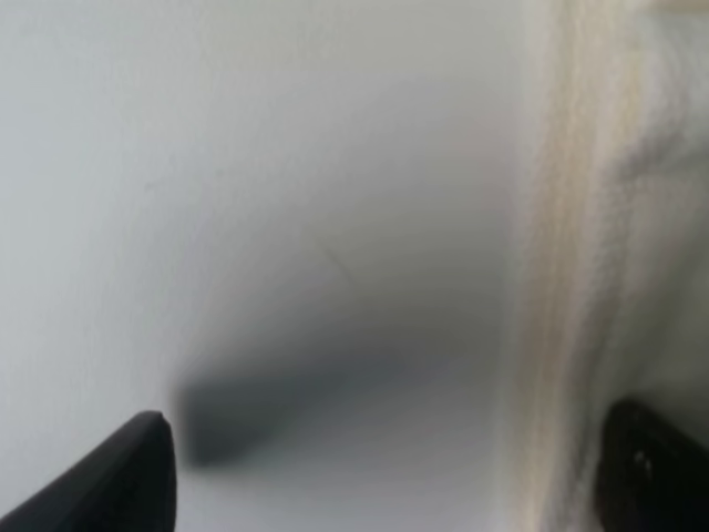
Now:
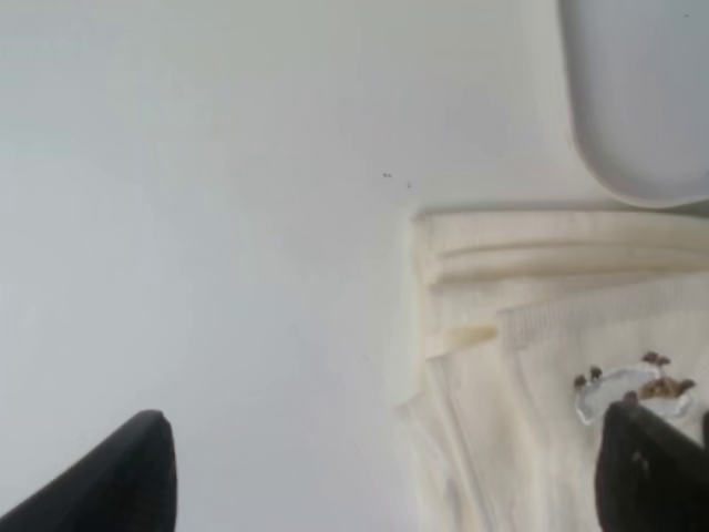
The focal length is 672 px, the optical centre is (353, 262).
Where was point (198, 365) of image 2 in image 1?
out of view
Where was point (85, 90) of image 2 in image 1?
out of view
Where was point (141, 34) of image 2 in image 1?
out of view
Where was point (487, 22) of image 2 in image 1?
out of view
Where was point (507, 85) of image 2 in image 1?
out of view
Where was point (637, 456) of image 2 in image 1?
on the gripper
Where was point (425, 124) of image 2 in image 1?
out of view
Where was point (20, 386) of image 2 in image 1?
out of view
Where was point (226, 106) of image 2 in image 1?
out of view
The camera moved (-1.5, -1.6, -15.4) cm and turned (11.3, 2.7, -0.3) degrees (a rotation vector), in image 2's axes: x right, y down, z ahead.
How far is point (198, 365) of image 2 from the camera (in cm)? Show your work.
In image 1: out of view, so can't triangulate
Depth ≈ 27.3 cm
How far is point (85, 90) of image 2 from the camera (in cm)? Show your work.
In image 1: out of view, so can't triangulate
Depth ≈ 25.5 cm
